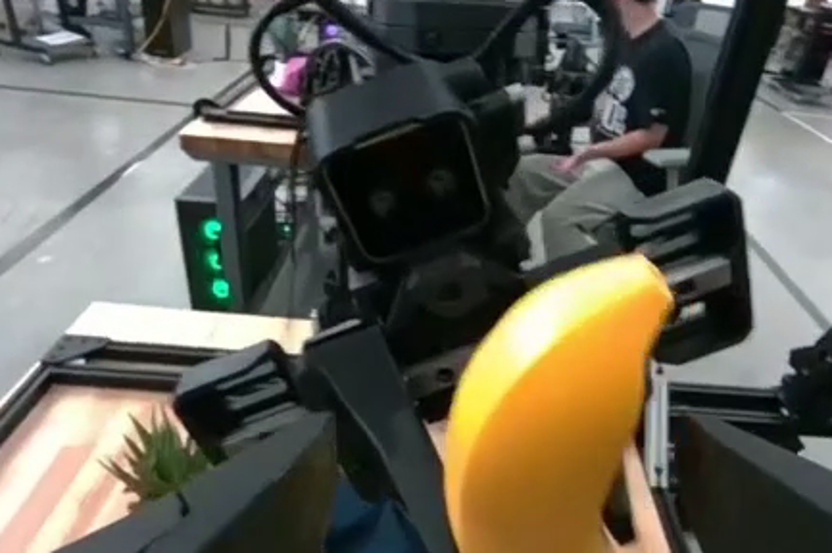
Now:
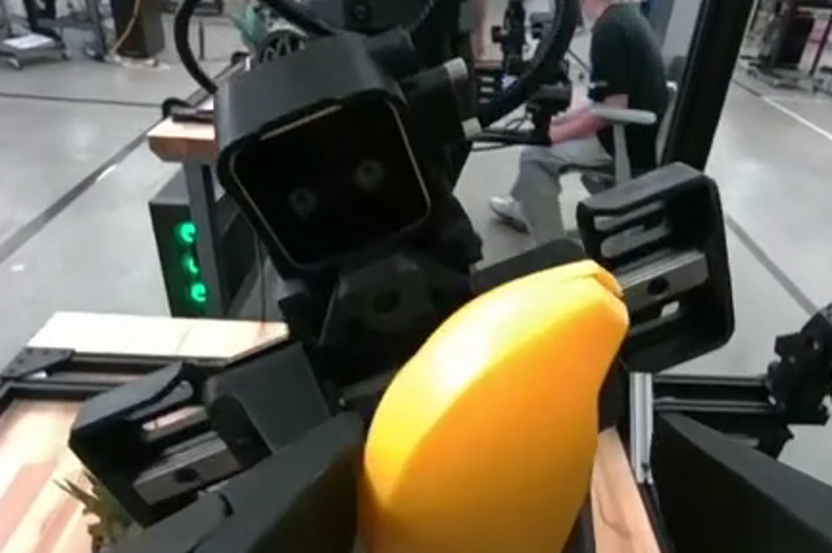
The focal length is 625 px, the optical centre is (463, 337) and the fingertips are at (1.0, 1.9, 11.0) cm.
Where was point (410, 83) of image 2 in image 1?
[477, 104]
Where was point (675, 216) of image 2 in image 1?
[704, 225]
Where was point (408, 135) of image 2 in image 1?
[474, 149]
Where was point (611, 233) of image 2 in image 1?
[646, 239]
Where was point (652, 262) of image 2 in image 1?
[681, 265]
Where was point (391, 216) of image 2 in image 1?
[454, 218]
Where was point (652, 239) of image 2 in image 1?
[682, 245]
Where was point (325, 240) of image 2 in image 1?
[398, 238]
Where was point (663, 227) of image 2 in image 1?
[692, 235]
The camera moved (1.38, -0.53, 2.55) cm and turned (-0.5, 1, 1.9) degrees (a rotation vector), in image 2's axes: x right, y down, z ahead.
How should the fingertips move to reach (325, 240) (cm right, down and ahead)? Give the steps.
Same point in image 1: (398, 238)
Lens distortion: small
Corrected for the turn = (398, 238) rotated by (0.5, -1, -1.9) degrees = (384, 235)
Shift in x = 384 - 325 = 59 px
Pixels from centre = 384 - 463 = -79 px
Depth = (focal length * move right - pixels from centre * move ahead) / shift = (625 * 1.38 - (-79) * 2.55) / 59 = (862.5 - (-201.45)) / 59 = 1063.95 / 59 = 18.0 cm
Right of the camera = (x - centre x) * depth / focal length = (325 - 463) * 18.0 / 625 = -4.0 cm
Down from the camera = (y - centre y) * depth / focal length = (240 - 337) * 18.0 / 625 = -2.8 cm
From the fingertips = (right, down, depth) - fingertips = (-4.0, -2.8, 18.0) - (1.0, 1.9, 11.0) = (-5.0, -4.7, 7.0) cm
Between the fingers? no
